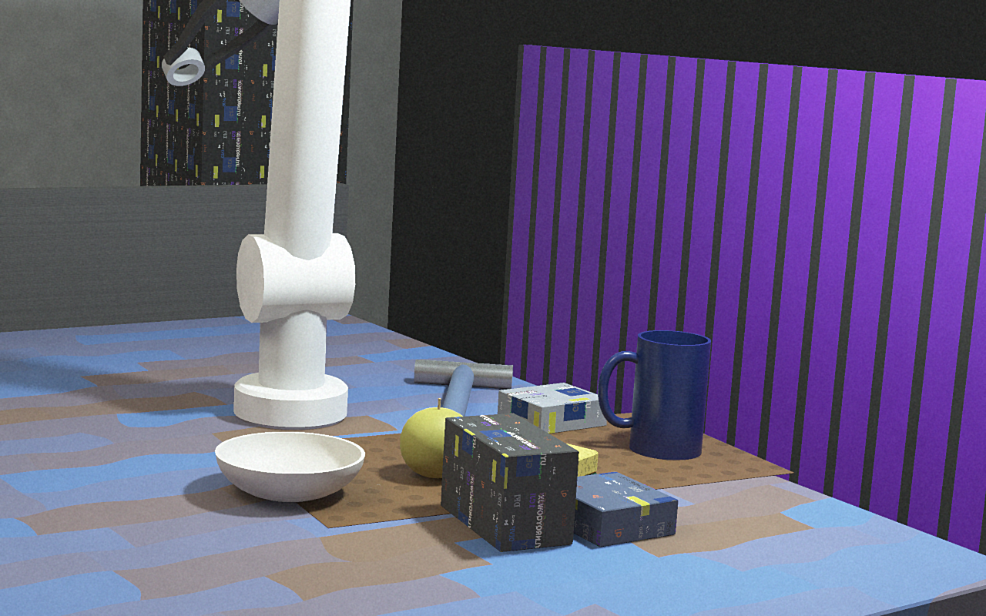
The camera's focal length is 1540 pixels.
Q1. does the box at column 509, row 481 sit closer to the lens than the hammer at column 462, row 379 does
(Y/N)
A1. Y

Q2. The surface at column 288, row 215 or the surface at column 565, row 456, farther from camera? Reply in plain English.
A2. The surface at column 288, row 215 lies farther out.

Q3. In this picture, how far from the camera is the surface at column 635, row 7? Reply in plain English.
A3. It's about 5.11 meters away.

Q4. How far into the scene is the surface at column 424, row 451, counting from the camera? Reply in plain English.
A4. It's 1.35 meters away.

Q5. Which is the more faraway one, the surface at column 541, row 530 or the surface at column 340, row 387? Reply in plain English.
A5. The surface at column 340, row 387 is more distant.

Q6. Determine whether the surface at column 2, row 258 is positioned at a distance of less than 0.91 meters from the camera. (Y/N)
A6. N

Q7. If you stretched a string from the box at column 509, row 481 straight to the hammer at column 462, row 379, how long would it be? Reply in plain English.
A7. roughly 0.47 meters

